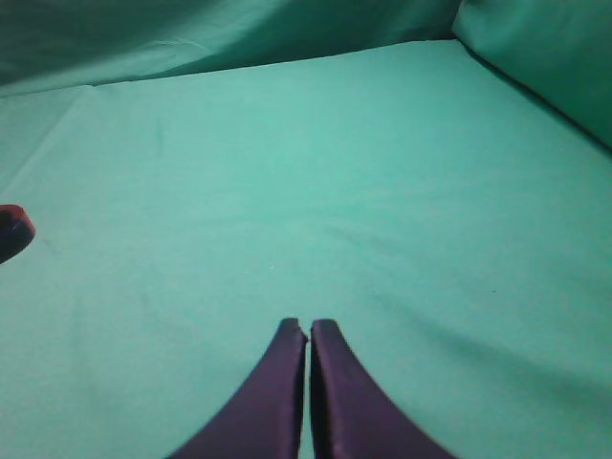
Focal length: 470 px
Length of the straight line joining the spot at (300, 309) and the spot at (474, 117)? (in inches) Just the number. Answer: 12
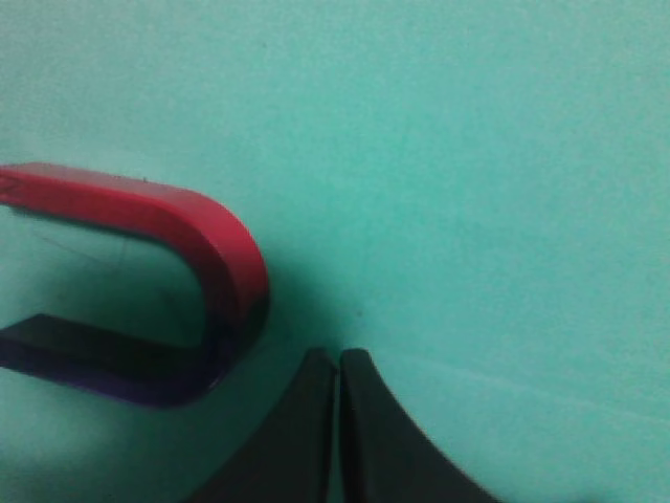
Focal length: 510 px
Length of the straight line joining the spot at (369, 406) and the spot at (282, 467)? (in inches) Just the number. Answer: 1
